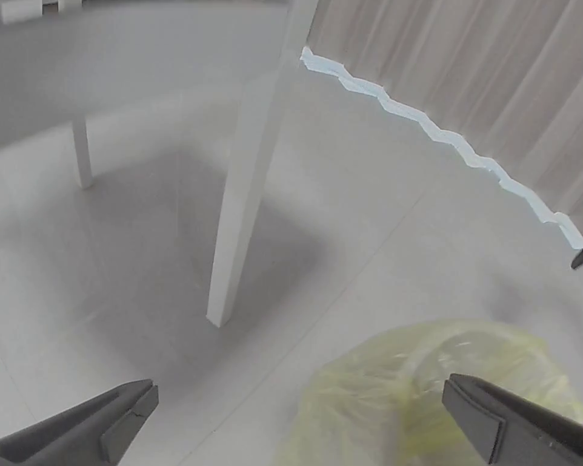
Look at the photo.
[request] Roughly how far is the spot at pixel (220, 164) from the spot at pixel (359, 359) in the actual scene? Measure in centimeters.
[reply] 55.9 cm
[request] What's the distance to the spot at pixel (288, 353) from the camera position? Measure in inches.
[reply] 17.2 in
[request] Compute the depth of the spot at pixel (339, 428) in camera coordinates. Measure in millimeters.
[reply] 175 mm
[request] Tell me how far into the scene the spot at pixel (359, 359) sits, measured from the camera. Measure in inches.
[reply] 8.9 in
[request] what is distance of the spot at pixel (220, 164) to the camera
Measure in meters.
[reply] 0.681 m
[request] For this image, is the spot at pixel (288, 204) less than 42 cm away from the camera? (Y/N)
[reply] N
